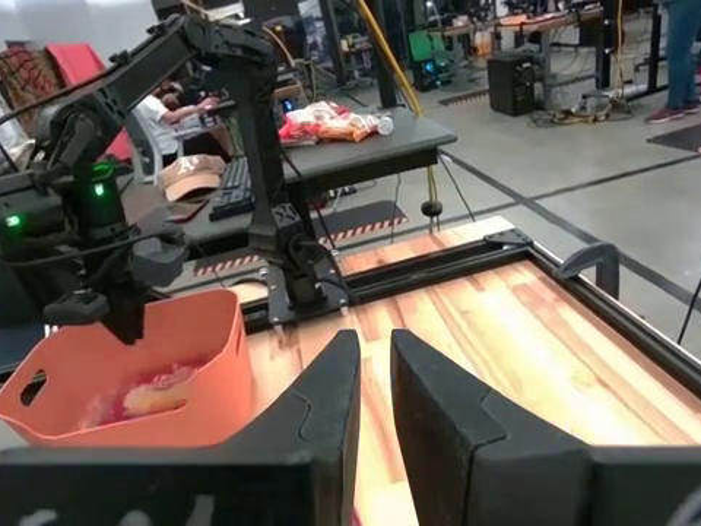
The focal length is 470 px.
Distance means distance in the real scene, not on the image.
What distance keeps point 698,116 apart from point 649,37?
1324mm

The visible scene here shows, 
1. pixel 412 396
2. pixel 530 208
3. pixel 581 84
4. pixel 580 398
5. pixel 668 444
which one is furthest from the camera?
pixel 581 84

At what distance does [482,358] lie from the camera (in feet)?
1.950

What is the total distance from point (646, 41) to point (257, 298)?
563.0 cm

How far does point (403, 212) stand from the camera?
10.602 feet

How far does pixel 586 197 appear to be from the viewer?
119.11 inches

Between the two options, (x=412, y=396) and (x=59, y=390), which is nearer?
(x=412, y=396)

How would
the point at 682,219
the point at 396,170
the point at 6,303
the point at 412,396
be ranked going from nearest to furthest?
the point at 412,396
the point at 396,170
the point at 6,303
the point at 682,219

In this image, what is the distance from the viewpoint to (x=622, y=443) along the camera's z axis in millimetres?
452

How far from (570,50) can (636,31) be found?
0.753 meters

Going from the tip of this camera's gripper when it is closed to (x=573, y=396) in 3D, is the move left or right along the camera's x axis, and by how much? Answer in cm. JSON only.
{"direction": "right", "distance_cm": 23.3}

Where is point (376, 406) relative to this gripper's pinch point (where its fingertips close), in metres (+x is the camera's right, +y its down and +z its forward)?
(0.023, 0.151, 0.448)

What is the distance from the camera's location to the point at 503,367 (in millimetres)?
574

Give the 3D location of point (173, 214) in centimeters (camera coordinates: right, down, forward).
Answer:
(-45.4, -12.5, 118.8)

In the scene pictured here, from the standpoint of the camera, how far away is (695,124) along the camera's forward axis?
3.793 meters

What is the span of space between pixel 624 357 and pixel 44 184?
0.646 metres

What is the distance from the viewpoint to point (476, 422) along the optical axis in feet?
0.211

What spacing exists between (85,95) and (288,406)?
0.491 meters

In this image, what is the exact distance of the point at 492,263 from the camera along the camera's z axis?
2.562 ft

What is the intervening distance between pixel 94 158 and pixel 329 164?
0.609 meters

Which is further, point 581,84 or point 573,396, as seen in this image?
point 581,84

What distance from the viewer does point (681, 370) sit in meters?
0.503

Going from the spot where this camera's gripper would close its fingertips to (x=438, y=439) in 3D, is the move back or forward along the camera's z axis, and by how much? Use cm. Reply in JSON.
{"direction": "back", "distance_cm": 3.6}

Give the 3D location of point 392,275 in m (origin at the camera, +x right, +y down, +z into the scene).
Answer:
(0.070, 0.021, 0.805)

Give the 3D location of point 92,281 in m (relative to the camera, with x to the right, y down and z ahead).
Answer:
(-0.273, 0.019, 0.488)

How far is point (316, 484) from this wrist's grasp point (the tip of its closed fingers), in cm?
7.4
